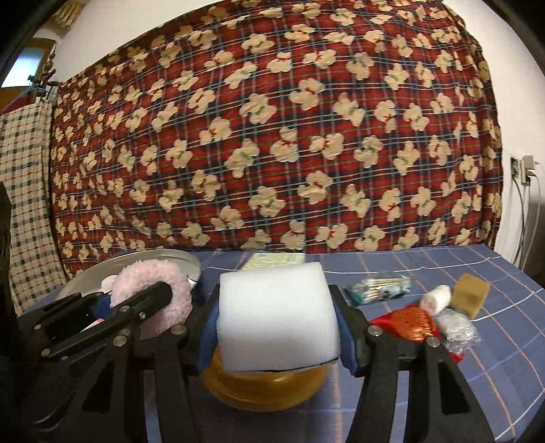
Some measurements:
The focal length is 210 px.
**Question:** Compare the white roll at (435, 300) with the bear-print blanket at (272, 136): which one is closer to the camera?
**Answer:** the white roll

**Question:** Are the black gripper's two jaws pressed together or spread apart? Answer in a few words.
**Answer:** Spread apart

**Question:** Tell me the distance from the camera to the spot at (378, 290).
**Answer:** 27.2 cm

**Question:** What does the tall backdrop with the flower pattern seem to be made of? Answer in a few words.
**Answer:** Printed fabric

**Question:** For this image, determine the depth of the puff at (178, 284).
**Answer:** 14.8 cm

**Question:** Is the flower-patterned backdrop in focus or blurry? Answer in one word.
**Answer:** Focused

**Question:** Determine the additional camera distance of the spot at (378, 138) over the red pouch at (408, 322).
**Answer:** 20.3 cm

